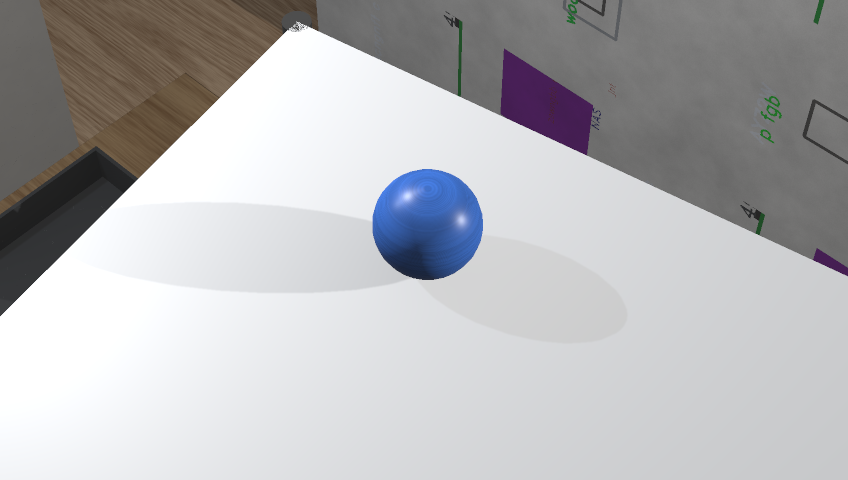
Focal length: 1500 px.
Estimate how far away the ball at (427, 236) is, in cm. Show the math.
True size ≈ 3.9 cm
Opposite edges: (427, 169), (427, 279)
Apparent size = 279 - 169 = 110 px
Depth = focal length · true size / apparent size = 1500 · 3.9 / 110 = 53.2 cm
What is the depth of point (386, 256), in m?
0.531
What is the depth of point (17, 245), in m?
1.242
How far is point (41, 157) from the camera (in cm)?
168.3
